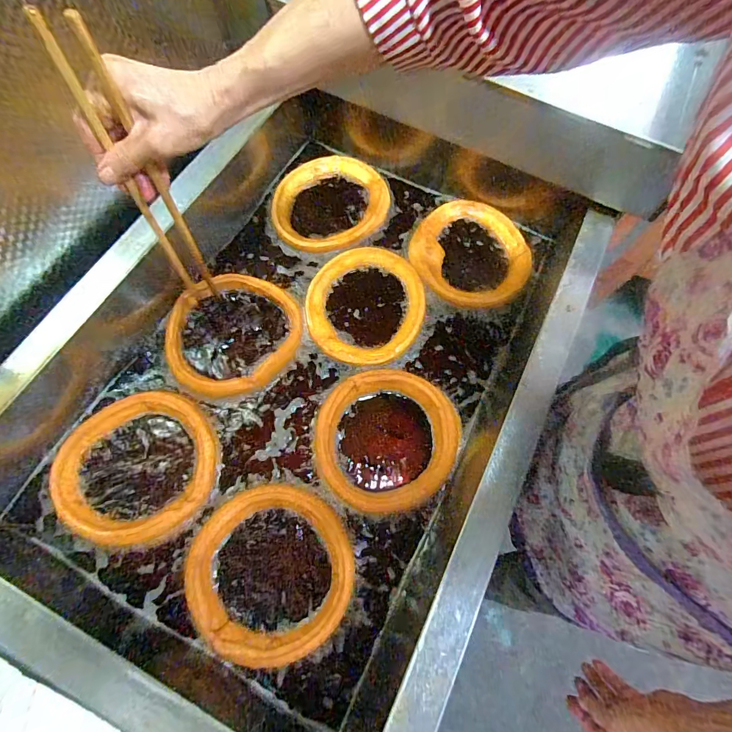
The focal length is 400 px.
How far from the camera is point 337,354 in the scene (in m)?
0.57

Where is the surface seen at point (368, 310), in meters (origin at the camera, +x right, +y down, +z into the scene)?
(0.004, -0.085, 0.609)

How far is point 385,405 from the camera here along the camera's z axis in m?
0.55

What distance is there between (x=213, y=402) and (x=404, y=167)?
52.1 centimetres

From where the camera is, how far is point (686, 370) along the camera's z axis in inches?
8.47

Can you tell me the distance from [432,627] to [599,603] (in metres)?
0.26

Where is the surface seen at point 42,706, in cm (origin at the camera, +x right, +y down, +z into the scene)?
(-30.9, 32.4, 37.8)

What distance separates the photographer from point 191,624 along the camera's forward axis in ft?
1.46

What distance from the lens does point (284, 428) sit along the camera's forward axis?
0.54 m

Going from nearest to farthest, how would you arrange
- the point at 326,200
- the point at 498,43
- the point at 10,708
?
the point at 498,43, the point at 10,708, the point at 326,200

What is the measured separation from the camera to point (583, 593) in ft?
1.68

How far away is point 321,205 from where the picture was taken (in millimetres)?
683

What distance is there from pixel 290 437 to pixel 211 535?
0.486ft

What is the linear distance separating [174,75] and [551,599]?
0.83m

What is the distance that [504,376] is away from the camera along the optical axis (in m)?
0.58

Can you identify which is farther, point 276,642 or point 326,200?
point 326,200

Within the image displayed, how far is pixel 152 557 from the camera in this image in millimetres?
478

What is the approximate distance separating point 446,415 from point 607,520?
0.22 meters

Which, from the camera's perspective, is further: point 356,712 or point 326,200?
point 326,200

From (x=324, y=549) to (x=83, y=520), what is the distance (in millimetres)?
295

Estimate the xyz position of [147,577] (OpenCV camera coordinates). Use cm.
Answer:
(-25.9, 25.0, 46.9)

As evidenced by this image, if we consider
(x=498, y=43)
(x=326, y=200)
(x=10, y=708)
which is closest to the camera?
(x=498, y=43)
